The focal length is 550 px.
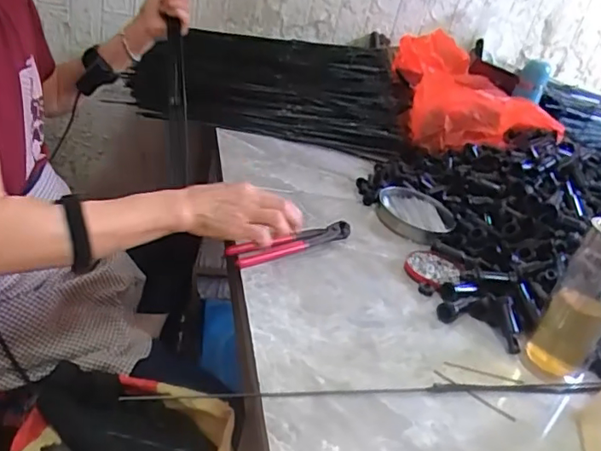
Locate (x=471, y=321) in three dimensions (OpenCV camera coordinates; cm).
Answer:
(20.6, 11.7, 70.0)

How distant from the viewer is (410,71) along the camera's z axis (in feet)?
4.53

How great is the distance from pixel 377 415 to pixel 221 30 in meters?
1.11

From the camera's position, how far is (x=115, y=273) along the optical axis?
850mm

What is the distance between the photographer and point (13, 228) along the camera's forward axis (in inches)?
21.04

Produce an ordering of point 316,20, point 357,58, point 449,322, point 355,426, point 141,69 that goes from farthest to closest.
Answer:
point 316,20, point 357,58, point 141,69, point 449,322, point 355,426

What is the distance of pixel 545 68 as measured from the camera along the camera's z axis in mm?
1448

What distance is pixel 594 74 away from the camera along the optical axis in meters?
1.76

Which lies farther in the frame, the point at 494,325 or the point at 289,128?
the point at 289,128

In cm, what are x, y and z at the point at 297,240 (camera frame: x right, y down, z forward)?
(-0.6, 2.0, 75.1)

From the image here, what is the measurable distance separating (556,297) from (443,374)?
0.515 ft

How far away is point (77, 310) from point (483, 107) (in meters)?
0.86

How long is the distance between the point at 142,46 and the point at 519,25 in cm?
111.3

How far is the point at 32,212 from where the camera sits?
546 mm

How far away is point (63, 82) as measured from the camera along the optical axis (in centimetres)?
95.5

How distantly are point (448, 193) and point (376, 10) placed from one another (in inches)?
28.23

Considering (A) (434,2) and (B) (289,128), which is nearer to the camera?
(B) (289,128)

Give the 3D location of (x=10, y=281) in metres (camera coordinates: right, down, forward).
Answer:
(-0.403, 0.079, 0.736)

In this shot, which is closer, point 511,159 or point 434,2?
point 511,159

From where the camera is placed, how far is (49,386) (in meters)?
0.70

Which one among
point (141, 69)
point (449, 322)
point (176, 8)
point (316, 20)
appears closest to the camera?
point (449, 322)

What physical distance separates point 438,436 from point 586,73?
1575 mm

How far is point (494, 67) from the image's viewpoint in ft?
4.97
